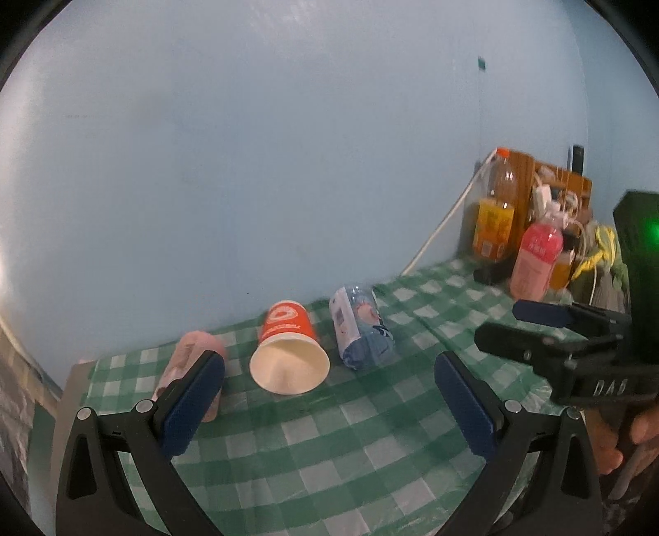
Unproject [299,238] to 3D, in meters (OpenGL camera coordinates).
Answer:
(-0.043, 0.059, -0.376)

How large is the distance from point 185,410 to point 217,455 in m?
0.211

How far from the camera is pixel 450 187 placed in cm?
45.1

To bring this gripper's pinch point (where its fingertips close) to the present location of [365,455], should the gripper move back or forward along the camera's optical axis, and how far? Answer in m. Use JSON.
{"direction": "forward", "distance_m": 0.080}

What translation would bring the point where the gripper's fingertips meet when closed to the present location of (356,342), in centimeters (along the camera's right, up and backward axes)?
(3.2, -3.8, -14.9)

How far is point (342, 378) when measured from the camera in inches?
11.88

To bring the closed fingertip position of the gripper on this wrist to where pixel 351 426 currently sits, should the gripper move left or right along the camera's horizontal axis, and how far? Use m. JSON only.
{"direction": "right", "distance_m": 0.025}

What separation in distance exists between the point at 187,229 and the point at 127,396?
0.264 metres

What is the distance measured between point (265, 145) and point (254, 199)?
0.249 feet

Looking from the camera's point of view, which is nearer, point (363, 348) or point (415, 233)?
point (363, 348)

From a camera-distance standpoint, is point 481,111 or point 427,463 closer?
point 427,463

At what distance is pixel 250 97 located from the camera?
0.249 m

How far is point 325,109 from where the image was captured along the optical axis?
0.964ft

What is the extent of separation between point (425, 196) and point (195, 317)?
45.9cm

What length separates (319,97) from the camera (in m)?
0.282

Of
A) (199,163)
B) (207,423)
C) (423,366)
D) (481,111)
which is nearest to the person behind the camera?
(207,423)

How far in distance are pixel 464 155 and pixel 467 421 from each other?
524 millimetres

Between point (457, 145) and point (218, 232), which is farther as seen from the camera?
point (457, 145)

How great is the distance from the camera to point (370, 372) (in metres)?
0.306

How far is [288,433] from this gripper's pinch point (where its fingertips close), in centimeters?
17.7

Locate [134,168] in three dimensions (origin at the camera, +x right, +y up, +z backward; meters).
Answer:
(-0.245, 0.139, -0.228)

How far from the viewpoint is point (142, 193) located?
24.8cm

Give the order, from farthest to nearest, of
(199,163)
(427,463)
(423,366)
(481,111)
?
1. (481,111)
2. (423,366)
3. (199,163)
4. (427,463)

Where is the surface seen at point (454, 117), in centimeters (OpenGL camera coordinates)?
(24.6, 31.0, -37.3)

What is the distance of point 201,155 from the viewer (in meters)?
0.262

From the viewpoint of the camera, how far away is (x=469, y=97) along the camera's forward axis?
1.187 feet

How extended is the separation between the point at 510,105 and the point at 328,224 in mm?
593
